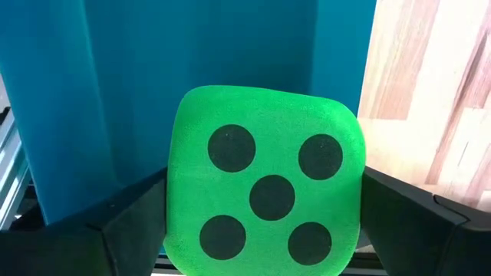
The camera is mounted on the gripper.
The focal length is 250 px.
on the wrist cam picture how far up or down is the green die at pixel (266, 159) from where the fingers aim
Reply in plain English.
Answer: On the wrist cam picture, the green die is away from where the fingers aim, vertically, by 1.6 cm up.
